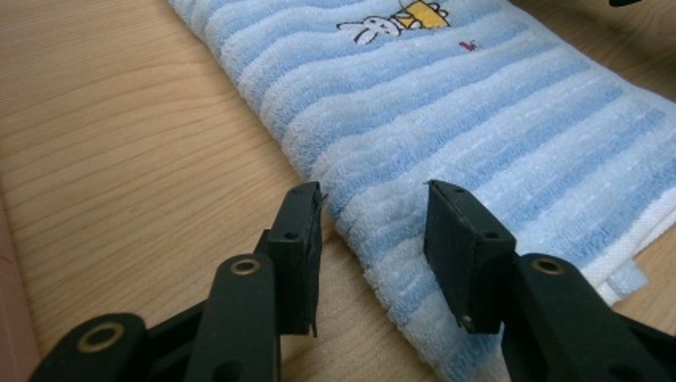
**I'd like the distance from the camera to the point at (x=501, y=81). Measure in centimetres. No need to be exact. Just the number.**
15

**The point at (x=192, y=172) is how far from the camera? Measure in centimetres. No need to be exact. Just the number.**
13

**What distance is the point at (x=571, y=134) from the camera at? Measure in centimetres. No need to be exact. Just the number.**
14

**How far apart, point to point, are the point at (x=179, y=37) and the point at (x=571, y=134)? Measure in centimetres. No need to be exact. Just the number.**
19

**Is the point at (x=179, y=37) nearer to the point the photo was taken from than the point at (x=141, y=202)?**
No.

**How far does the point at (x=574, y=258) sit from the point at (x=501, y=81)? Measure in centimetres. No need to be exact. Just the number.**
9

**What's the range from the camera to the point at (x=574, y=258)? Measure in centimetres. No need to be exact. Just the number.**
10

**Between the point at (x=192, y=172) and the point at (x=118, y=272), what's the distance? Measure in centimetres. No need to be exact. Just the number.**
4

